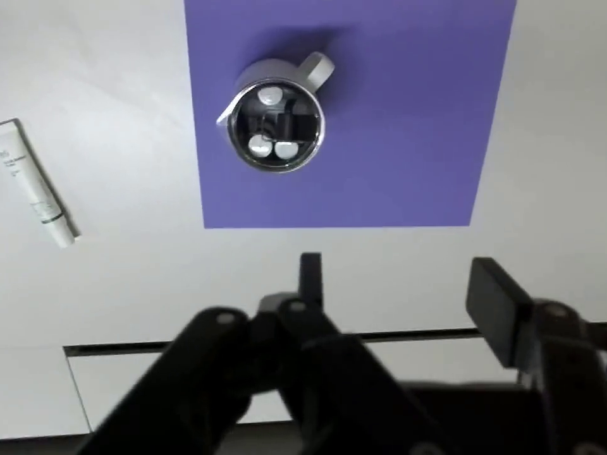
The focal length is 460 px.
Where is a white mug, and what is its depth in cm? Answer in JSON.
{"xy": [253, 72], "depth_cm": 42.3}
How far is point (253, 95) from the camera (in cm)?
39.1
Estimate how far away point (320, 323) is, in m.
0.115
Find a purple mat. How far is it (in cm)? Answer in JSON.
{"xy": [413, 145], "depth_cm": 52.5}
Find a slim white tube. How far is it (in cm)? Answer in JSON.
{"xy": [24, 174], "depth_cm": 48.2}
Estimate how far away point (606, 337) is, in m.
0.122
